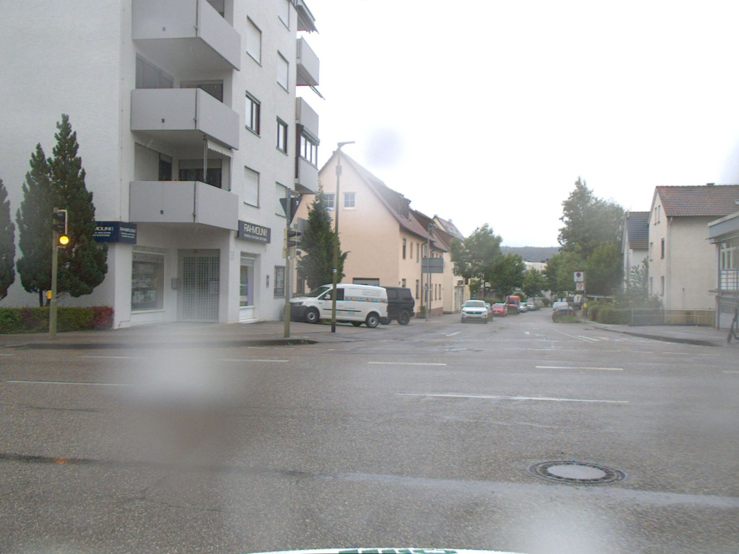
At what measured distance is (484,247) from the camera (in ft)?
211

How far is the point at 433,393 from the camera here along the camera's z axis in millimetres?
9761

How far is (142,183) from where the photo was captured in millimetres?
23114

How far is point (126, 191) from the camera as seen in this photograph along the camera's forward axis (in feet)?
75.1

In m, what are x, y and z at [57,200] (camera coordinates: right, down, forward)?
(-8.68, -2.04, 20.59)

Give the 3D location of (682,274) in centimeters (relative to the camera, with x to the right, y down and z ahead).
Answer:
(2336, -17, 5605)

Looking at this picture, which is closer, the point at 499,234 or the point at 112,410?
the point at 112,410

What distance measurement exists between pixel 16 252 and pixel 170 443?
14.7m

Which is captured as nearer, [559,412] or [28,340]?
[559,412]

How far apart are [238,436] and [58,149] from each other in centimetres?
1819

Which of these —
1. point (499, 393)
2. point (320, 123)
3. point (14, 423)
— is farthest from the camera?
point (320, 123)

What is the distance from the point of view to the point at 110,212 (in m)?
22.4

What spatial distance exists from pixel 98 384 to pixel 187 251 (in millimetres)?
16588

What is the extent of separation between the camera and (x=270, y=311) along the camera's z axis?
3149cm

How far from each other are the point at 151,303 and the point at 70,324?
5988mm

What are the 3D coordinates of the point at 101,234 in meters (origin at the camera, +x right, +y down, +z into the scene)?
(-8.06, -1.22, 22.31)

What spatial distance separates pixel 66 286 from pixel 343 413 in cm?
1425

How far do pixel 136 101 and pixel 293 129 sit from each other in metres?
12.2

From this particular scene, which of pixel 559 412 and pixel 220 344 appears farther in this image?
pixel 220 344

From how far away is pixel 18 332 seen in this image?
19722 mm

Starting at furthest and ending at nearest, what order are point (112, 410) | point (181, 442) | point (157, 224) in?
point (157, 224), point (112, 410), point (181, 442)

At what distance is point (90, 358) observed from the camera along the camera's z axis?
14.4m

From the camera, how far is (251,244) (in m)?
28.8
